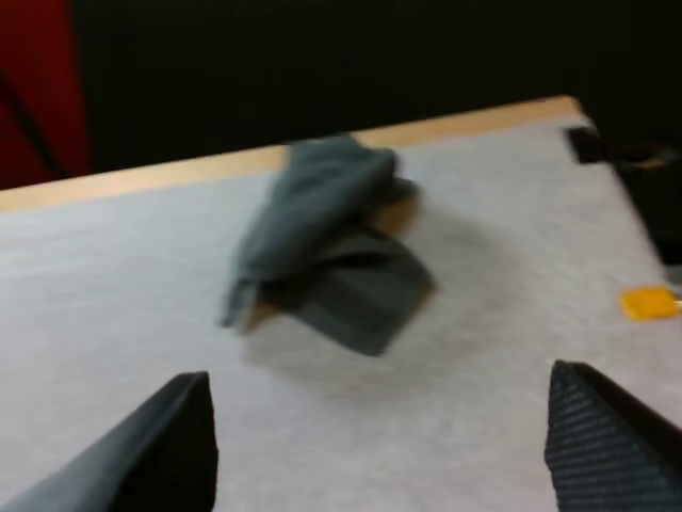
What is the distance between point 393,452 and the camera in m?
0.39

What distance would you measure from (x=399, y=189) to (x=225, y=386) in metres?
0.25

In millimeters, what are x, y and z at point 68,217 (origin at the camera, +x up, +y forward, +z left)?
(54, 718, 307)

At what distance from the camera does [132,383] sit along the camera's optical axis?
495 mm

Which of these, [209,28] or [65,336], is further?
[209,28]

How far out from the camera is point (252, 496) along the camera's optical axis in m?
0.39

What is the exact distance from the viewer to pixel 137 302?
1.878 feet

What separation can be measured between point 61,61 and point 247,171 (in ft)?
1.96

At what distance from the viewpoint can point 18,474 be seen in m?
0.45

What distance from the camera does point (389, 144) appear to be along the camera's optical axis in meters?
0.68

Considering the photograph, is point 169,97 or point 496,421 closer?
point 496,421

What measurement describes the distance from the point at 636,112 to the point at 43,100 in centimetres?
97.6

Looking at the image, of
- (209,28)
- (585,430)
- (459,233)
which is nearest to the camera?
(585,430)

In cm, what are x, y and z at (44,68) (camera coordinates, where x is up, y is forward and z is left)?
(33.6, 111.3, 51.8)

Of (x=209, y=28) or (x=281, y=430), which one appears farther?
(x=209, y=28)

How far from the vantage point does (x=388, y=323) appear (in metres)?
0.47

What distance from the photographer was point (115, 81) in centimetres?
105.8

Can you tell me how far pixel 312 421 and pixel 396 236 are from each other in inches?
7.65

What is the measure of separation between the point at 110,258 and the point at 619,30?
0.70 metres

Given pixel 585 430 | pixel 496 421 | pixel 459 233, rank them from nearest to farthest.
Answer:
pixel 585 430 → pixel 496 421 → pixel 459 233

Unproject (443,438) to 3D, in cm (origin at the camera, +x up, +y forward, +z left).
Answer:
(-10.3, 38.8, -5.7)

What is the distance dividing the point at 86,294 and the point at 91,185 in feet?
0.67

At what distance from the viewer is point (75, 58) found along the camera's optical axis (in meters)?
1.08
